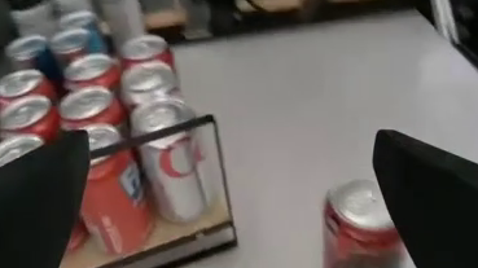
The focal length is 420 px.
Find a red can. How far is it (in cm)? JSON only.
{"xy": [147, 48], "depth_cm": 48.0}
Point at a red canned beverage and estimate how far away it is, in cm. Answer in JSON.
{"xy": [27, 117], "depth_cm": 40.3}
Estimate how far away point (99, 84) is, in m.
0.450
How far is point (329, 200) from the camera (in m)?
0.328
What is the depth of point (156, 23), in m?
0.886
